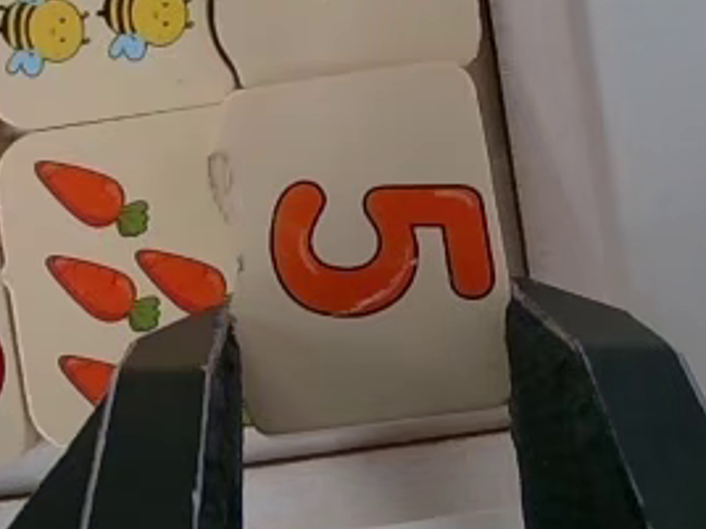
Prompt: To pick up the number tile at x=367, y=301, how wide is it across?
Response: 2.4 cm.

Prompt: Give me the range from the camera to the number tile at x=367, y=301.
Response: 9.8 cm.

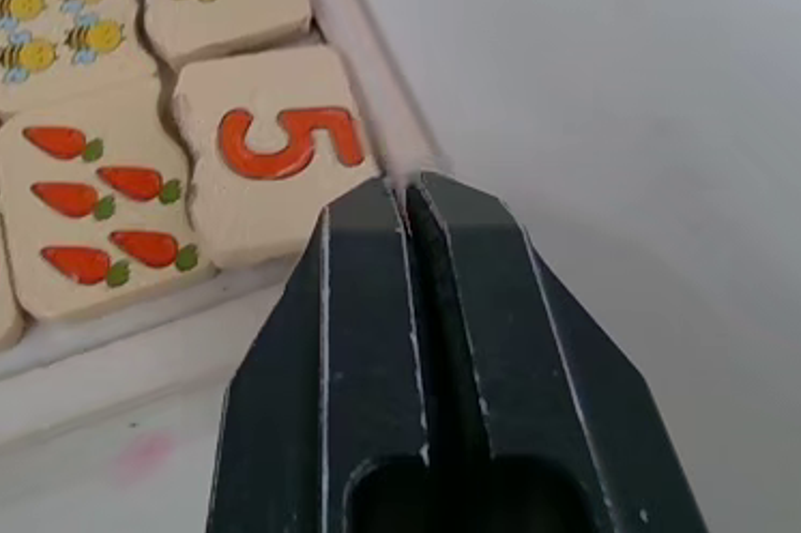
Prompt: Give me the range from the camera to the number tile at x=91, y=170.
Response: 12.8 cm.

